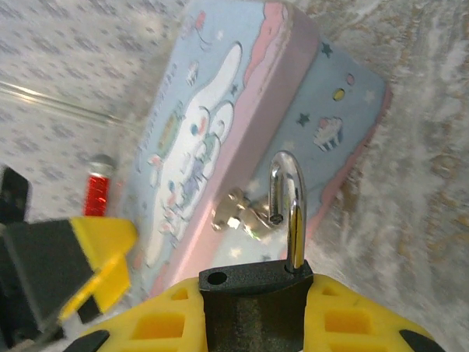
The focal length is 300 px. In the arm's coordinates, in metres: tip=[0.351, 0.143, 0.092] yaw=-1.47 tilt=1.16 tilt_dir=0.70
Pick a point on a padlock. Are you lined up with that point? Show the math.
Padlock: pixel (249, 314)
Where the gripper would land, going straight down: (386, 300)
Error right in the picture ≈ 0.010 m, after correcting for the viewing angle (in raw pixels, the point is left of the landing spot)
Error up in the picture ≈ -0.005 m
Picture right, in the arm's axes = (cos(yaw), sin(yaw)) = (cos(-1.47), sin(-1.47)) = (0.101, -0.995)
Picture up, in the arm's axes = (-sin(yaw), cos(yaw)) = (0.995, 0.101)
Move = error right · picture right + error up · picture up = 0.010 · (0.101, -0.995) + (-0.005) · (0.995, 0.101) = (-0.004, -0.010) m
Goal = tip + move = (0.351, 0.143) + (-0.004, -0.010) = (0.347, 0.133) m
Distance to move = √((-0.004)² + (-0.010)²) = 0.011 m
Lined up (within 0.02 m)? 0.011 < 0.02, so yes
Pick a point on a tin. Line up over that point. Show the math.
Tin: pixel (194, 127)
Where the gripper would land, going straight down: (386, 300)
Error right in the picture ≈ -0.046 m
Error up in the picture ≈ 0.086 m
Picture right, in the arm's axes = (cos(yaw), sin(yaw)) = (cos(-1.47), sin(-1.47)) = (0.101, -0.995)
Picture up, in the arm's axes = (-sin(yaw), cos(yaw)) = (0.995, 0.101)
Move = error right · picture right + error up · picture up = -0.046 · (0.101, -0.995) + 0.086 · (0.995, 0.101) = (0.081, 0.054) m
Goal = tip + move = (0.351, 0.143) + (0.081, 0.054) = (0.432, 0.197) m
Distance to move = √(0.081² + 0.054²) = 0.097 m
Lined up already (within 0.02 m)? 0.097 ≥ 0.02, so no
